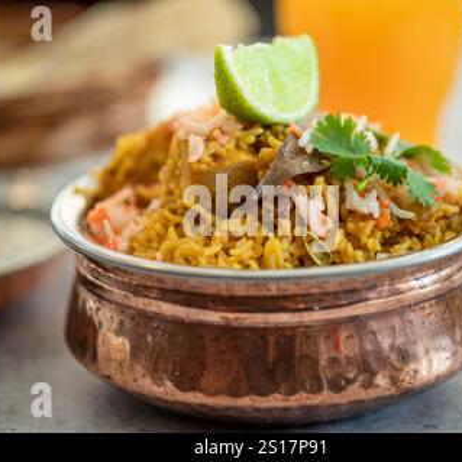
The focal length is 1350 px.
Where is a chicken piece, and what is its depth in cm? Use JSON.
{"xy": [216, 165], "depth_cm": 43.4}
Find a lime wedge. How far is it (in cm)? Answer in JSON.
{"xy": [268, 80], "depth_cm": 45.3}
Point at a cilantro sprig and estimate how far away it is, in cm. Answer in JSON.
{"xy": [371, 162], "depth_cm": 42.7}
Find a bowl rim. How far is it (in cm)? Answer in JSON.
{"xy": [138, 264], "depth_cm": 40.7}
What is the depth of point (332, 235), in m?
0.419
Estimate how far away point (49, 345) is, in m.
0.517
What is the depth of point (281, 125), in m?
0.452
